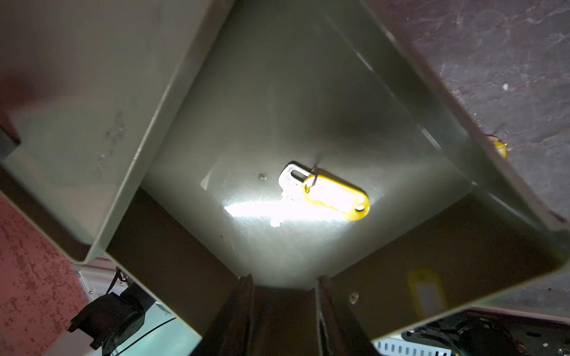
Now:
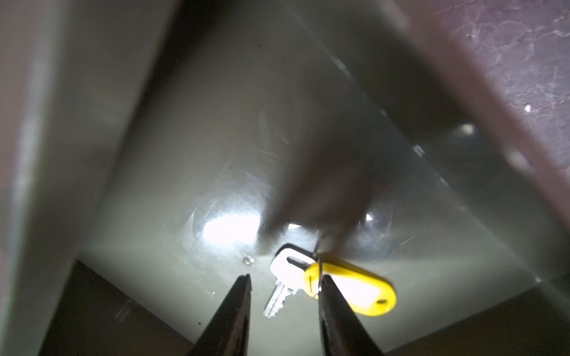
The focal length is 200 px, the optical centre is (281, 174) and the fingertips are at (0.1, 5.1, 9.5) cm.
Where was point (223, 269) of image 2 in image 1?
[243, 184]
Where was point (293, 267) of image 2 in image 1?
[295, 180]
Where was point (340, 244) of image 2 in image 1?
[331, 161]
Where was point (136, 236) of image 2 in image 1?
[181, 159]
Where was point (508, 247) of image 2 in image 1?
[449, 159]
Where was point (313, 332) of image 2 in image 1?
[308, 241]
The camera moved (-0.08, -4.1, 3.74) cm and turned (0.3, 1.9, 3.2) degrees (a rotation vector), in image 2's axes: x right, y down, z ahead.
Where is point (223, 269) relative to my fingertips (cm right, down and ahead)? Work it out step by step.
Match in image 1: (243, 184)
Lens distortion: small
Without the rotation = (243, 184) rotated by (-0.3, -1.9, -3.2) degrees = (237, 187)
Parallax in y = 187 - 269 = -82 px
Pixels from centre = 187 - 174 = 13 px
Depth = (focal length · move down - pixels from centre · move ahead) / parallax = (200 · (-4.1) - 13 · 3.74) / (-82) = (-820 - 48.62) / (-82) = -868.62 / (-82) = 10.6 cm
Right of the camera ≈ -3.0 cm
Down from the camera ≈ 4.7 cm
Offset = (right, down, depth) - fingertips = (-3.0, 4.7, 10.6) - (0.1, 5.1, 9.5) = (-3.1, -0.4, 1.1) cm
Between the fingers? maybe
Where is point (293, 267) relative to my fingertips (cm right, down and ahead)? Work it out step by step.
Match in image 1: (295, 180)
Lens distortion: small
Without the rotation = (295, 180) rotated by (-0.3, -1.9, -3.2) degrees = (289, 180)
Parallax in y = 180 - 267 = -87 px
Pixels from centre = 180 - 174 = 6 px
Depth = (focal length · move down - pixels from centre · move ahead) / parallax = (200 · (-4.1) - 6 · 3.74) / (-87) = (-820 - 22.44) / (-87) = -842.44 / (-87) = 9.7 cm
Right of the camera ≈ 0.6 cm
Down from the camera ≈ 4.2 cm
Offset = (right, down, depth) - fingertips = (0.6, 4.2, 9.7) - (0.1, 5.1, 9.5) = (0.5, -0.9, 0.2) cm
Between the fingers? maybe
